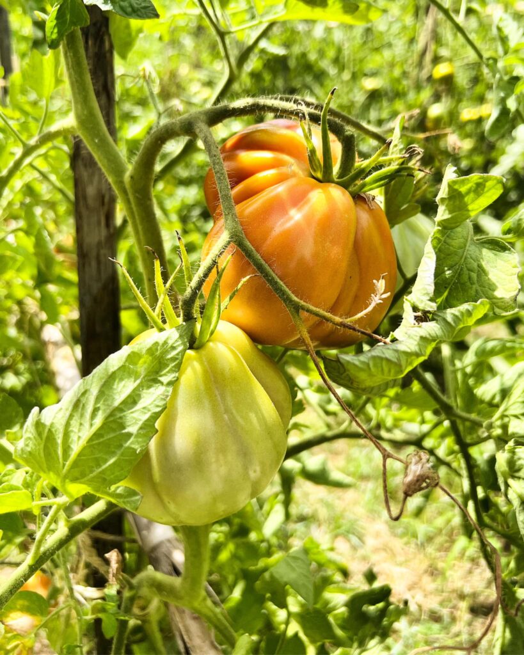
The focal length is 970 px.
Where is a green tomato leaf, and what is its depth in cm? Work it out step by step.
Location: (105, 419)
Opposite edges: (50, 481), (192, 323)
Span in pixels = sqrt((192 - 50)^2 + (481 - 323)^2) = 212 px
True span ≈ 7.7 cm
Depth = focal length * true span / span in pixels = 970 * 7.7 / 212 = 35.2 cm
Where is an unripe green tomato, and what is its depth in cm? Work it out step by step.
Location: (215, 433)
Opposite edges: (173, 523), (254, 345)
Span in pixels = sqrt((254 - 173)^2 + (523 - 345)^2) = 196 px
True span ≈ 7.4 cm
Depth = focal length * true span / span in pixels = 970 * 7.4 / 196 = 36.6 cm
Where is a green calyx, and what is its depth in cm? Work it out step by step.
Location: (349, 162)
Opposite edges: (306, 144), (426, 171)
Span in pixels = sqrt((426 - 306)^2 + (171 - 144)^2) = 123 px
True span ≈ 5.2 cm
Depth = focal length * true span / span in pixels = 970 * 5.2 / 123 = 41.0 cm
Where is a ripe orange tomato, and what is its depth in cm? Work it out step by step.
Location: (299, 240)
Opposite edges: (247, 128), (346, 345)
Span in pixels = sqrt((346 - 247)^2 + (345 - 128)^2) = 239 px
True span ≈ 9.8 cm
Depth = focal length * true span / span in pixels = 970 * 9.8 / 239 = 39.8 cm
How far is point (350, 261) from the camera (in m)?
0.404
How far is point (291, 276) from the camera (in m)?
0.390
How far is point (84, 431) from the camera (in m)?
0.351
